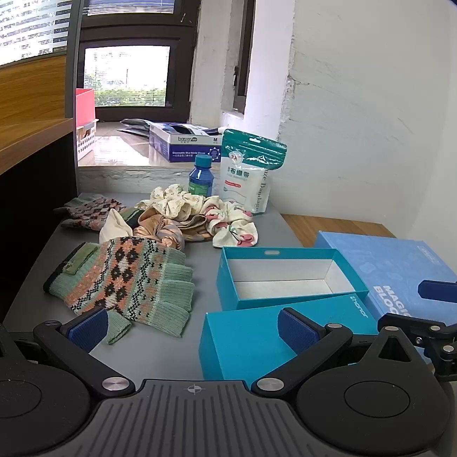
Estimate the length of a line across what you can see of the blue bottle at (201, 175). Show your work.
Physical span ≈ 4.1 cm
Edge pixels: (190, 174), (213, 176)
Span in pixels = √((213 − 190)² + (176 − 174)²) = 23 px
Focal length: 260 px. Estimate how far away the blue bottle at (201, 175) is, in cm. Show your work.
Depth = focal length × physical span / span in pixels = 260 × 4.1 / 23 = 46.3 cm
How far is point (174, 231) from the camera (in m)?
0.331
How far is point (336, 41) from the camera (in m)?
0.376
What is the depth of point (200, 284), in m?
0.310
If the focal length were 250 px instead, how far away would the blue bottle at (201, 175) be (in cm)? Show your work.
Depth = focal length × physical span / span in pixels = 250 × 4.1 / 23 = 44.6 cm
